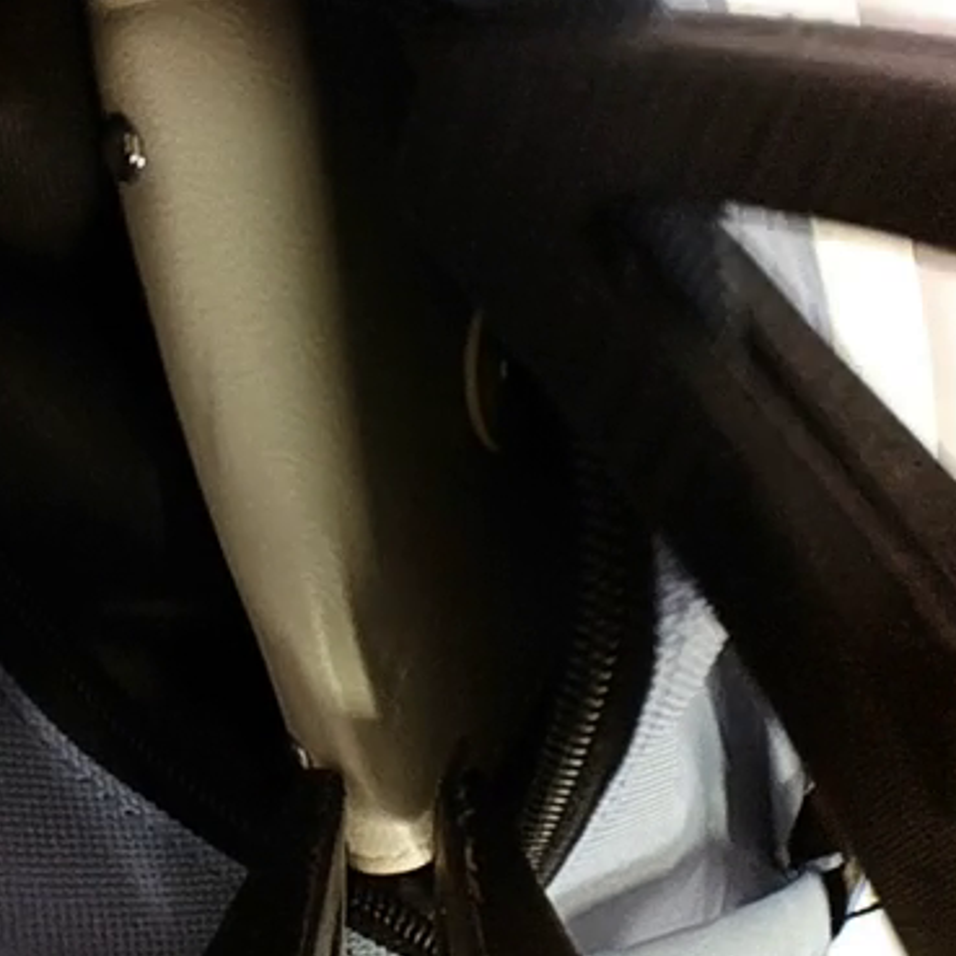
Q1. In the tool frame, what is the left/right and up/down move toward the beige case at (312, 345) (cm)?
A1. left by 0.8 cm, then up by 5.4 cm

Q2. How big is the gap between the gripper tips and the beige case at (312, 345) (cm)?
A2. about 5.5 cm

